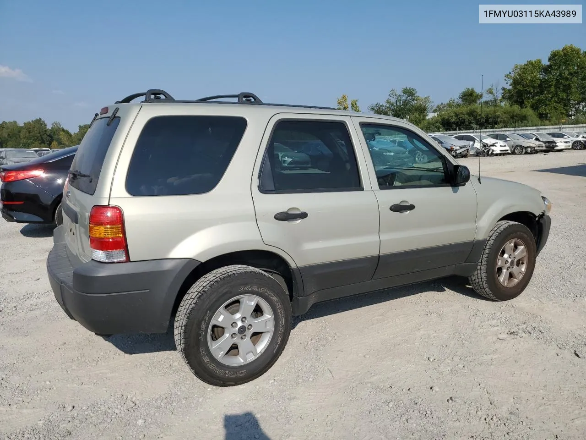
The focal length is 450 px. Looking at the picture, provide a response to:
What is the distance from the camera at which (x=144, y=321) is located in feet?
9.29

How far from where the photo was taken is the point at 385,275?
3709 mm

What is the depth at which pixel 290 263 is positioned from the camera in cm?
321

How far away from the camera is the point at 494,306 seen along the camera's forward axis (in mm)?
4305

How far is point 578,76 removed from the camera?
61219 mm

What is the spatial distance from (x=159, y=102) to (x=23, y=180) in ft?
16.1

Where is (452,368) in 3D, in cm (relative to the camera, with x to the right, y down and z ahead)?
(114, 107, 321)

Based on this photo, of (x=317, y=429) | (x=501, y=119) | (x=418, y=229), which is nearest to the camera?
(x=317, y=429)

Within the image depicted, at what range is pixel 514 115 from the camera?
2202 inches

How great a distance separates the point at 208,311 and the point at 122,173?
1011 millimetres

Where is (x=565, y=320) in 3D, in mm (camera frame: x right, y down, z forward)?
(2412, 889, 3945)

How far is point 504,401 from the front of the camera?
282 centimetres

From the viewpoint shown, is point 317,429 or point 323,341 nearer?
point 317,429

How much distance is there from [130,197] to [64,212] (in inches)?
46.0

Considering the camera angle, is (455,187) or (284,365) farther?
(455,187)

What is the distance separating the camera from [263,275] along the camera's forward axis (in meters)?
3.05

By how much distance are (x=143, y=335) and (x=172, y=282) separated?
125 cm

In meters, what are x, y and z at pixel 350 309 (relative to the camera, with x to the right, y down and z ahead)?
(0.55, 0.86, 4.28)

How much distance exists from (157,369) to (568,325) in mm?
3431

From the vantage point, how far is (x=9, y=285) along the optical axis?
16.4 feet

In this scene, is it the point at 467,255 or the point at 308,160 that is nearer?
the point at 308,160

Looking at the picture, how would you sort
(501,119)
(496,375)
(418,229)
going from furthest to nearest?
(501,119) > (418,229) > (496,375)

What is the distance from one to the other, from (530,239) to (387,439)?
2.83 metres
